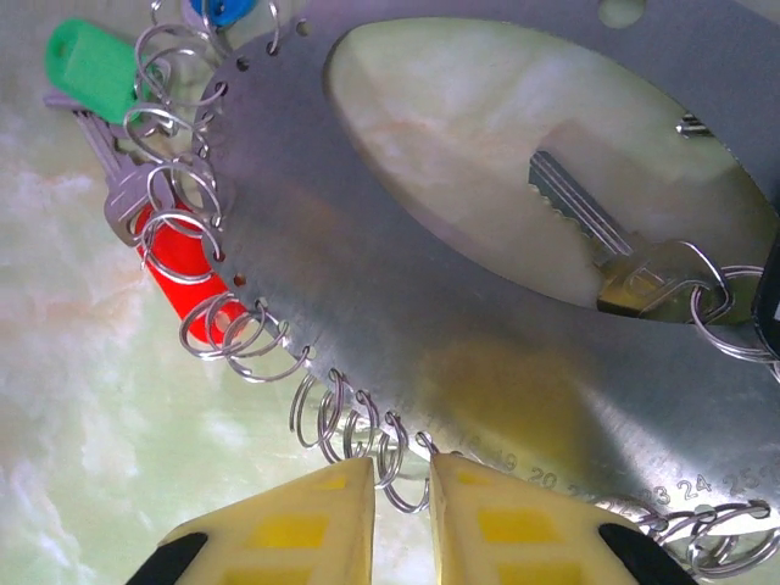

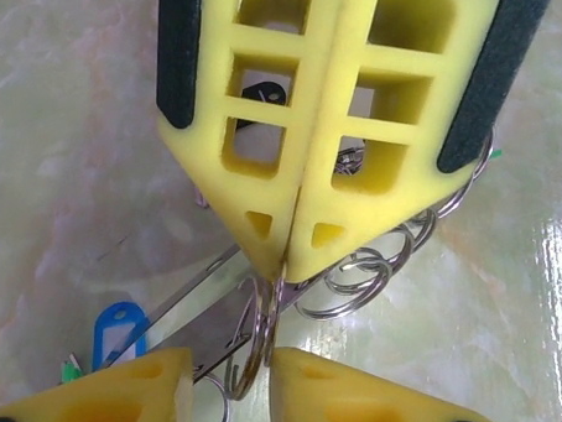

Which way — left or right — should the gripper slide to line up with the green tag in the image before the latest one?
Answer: left
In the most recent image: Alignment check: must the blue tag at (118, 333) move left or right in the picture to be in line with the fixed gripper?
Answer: right
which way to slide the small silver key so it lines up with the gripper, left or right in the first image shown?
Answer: left
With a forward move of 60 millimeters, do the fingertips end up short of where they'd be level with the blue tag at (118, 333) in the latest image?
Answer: yes
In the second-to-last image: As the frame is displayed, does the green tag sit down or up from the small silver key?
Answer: up
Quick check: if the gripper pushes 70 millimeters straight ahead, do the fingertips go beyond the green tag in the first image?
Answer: no
